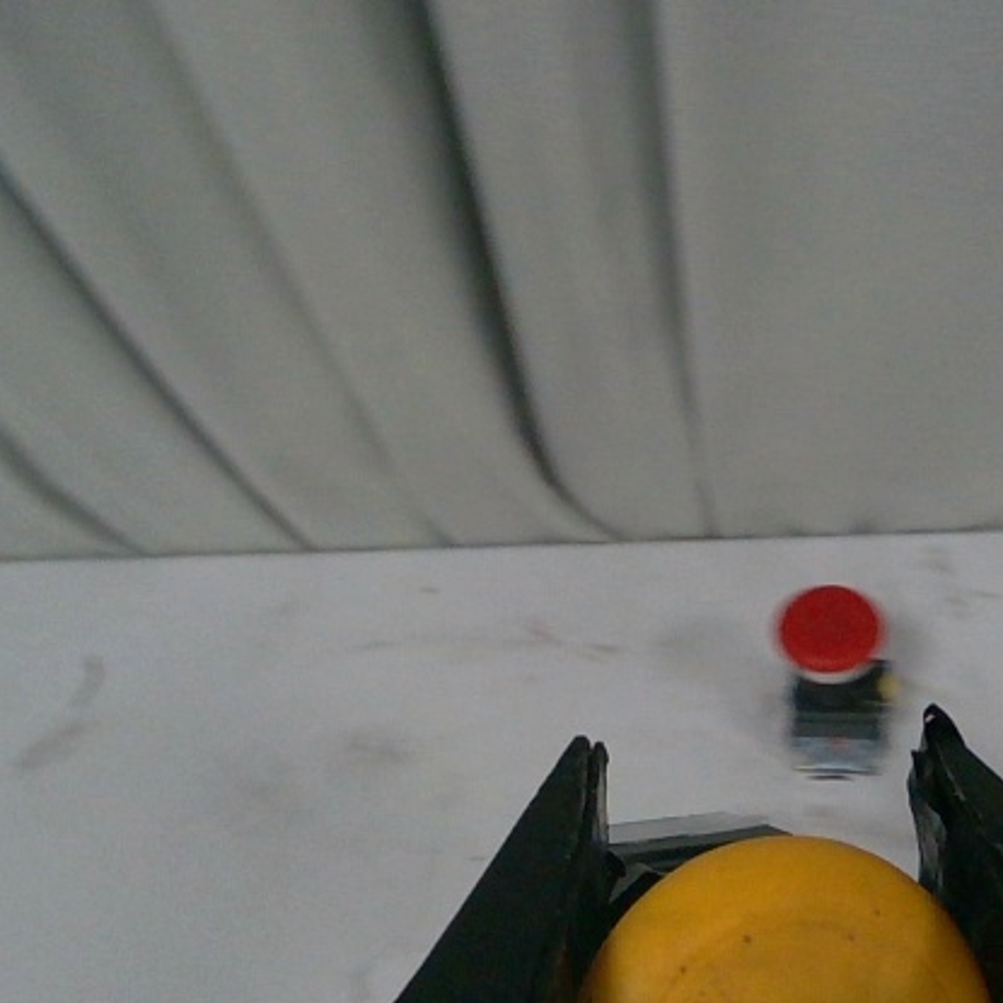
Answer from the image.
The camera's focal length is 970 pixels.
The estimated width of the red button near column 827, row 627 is 3.6 cm.
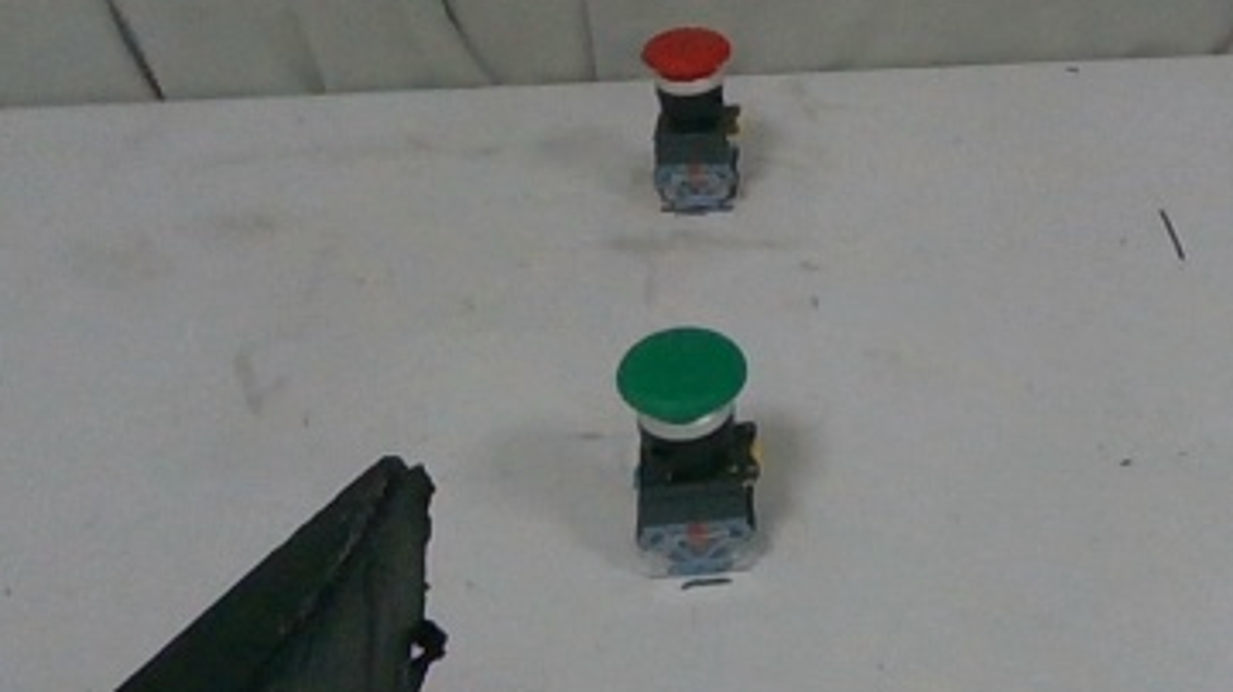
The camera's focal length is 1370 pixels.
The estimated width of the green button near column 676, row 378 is 3.7 cm.
